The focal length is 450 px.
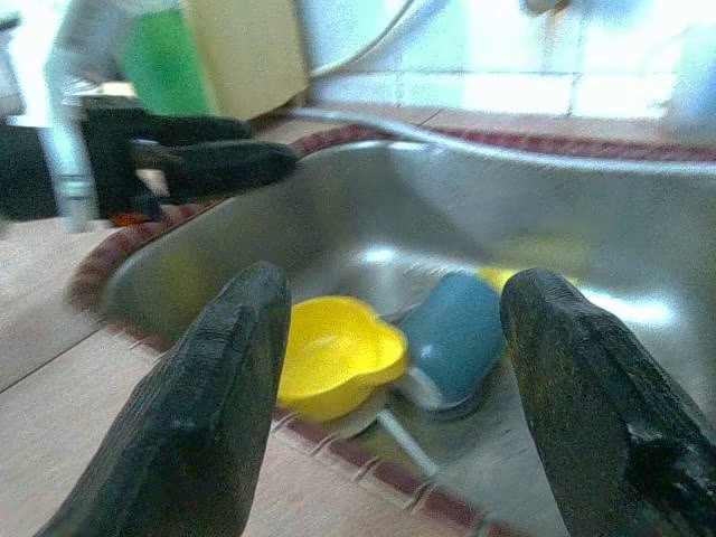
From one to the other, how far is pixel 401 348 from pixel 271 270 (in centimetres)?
24.3

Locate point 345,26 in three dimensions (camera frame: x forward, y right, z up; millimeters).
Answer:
(518, -14, 271)

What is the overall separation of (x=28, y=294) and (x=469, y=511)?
285 mm

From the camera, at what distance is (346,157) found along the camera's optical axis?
471mm

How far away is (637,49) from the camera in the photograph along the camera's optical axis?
0.380 metres

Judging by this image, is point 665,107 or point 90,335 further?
point 665,107

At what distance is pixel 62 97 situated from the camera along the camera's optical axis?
0.182 m

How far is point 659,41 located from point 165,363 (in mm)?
455

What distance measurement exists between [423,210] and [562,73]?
182 millimetres

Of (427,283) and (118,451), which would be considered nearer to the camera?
(118,451)

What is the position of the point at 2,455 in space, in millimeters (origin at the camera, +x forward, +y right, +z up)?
(179, -141, -78)

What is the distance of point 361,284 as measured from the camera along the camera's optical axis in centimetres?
50.5

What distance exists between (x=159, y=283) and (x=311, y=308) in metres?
0.121

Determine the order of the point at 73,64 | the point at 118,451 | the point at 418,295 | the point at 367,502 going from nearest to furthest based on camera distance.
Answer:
1. the point at 118,451
2. the point at 367,502
3. the point at 73,64
4. the point at 418,295

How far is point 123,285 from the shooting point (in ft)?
1.022

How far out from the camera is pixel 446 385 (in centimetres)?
33.7

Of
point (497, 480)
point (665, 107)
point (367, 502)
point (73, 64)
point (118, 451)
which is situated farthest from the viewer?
point (665, 107)

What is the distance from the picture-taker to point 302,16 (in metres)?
0.540

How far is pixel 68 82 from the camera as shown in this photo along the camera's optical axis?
0.183 m

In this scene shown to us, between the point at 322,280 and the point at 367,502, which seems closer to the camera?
the point at 367,502

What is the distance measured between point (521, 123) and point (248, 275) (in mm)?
408

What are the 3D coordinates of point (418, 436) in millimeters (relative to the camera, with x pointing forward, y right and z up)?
(339, 47, -132)

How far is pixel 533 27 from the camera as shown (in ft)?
1.359
